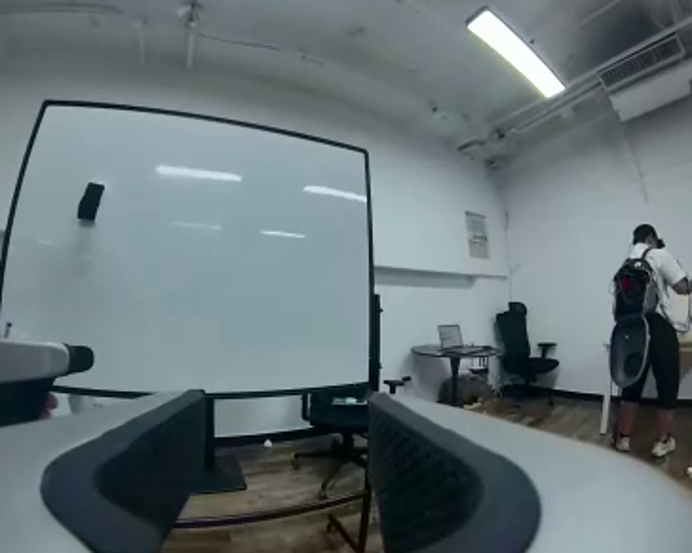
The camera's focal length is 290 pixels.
The spot at pixel x=350, y=259 vs the spot at pixel x=485, y=409: is the first one farther from the camera? Return JSON.
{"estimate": false}
Tell which is farther away: the spot at pixel x=76, y=149 or the spot at pixel x=369, y=272. Return JSON.
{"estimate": "spot at pixel x=369, y=272"}
Is it the case that the spot at pixel x=440, y=101 lies farther from the camera than the spot at pixel x=25, y=377? Return JSON.
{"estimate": true}
Give the depth of the spot at pixel x=173, y=38 relative to the camera. In mm, please. Return JSON.
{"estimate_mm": 1582}
